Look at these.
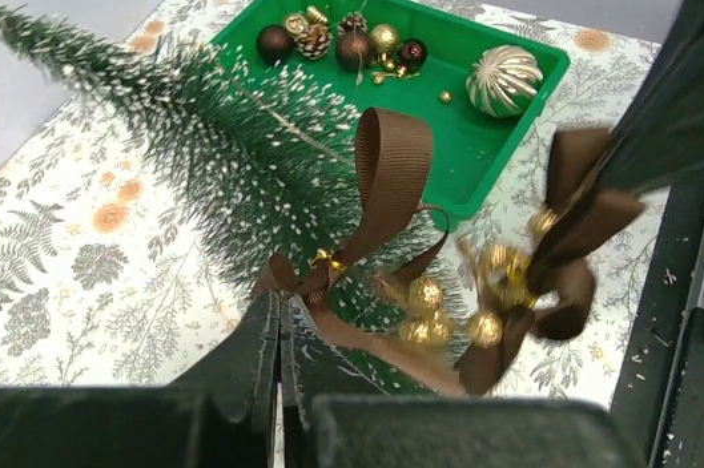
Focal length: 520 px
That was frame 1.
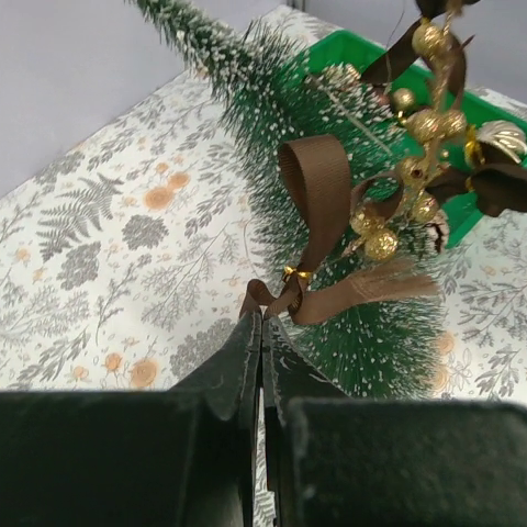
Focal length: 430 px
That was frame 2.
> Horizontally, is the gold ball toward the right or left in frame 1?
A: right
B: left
A
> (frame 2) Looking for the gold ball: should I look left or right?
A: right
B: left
A
